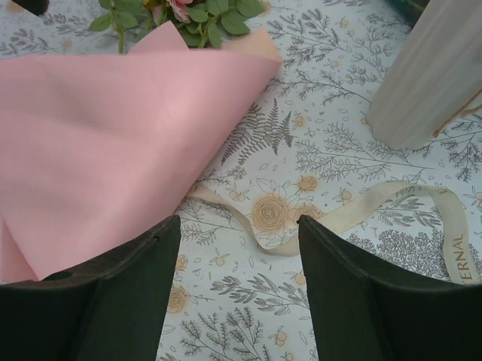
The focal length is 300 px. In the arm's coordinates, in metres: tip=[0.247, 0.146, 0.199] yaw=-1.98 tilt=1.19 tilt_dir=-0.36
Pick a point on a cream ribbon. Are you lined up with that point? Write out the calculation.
Cream ribbon: at (350, 214)
Spot straight below the gripper: (260, 253)
Offset right in the image ≈ 0.101 m
Offset up in the image ≈ 0.042 m
Image right, in the arm's axes = (cos(yaw), sin(yaw)) = (cos(-1.98), sin(-1.98)) = (-0.398, -0.917)
Image up, in the arm's axes = (-sin(yaw), cos(yaw)) = (0.917, -0.398)
Move = offset right · image right + offset up · image up = 0.101 · (-0.398, -0.917) + 0.042 · (0.917, -0.398) = (-0.002, -0.109) m
Target = tip + move = (0.247, 0.146) + (-0.002, -0.109) = (0.245, 0.037) m
Distance to move = √((-0.002)² + (-0.109)²) = 0.109 m
Lined up (within 0.02 m)? 0.109 ≥ 0.02, so no
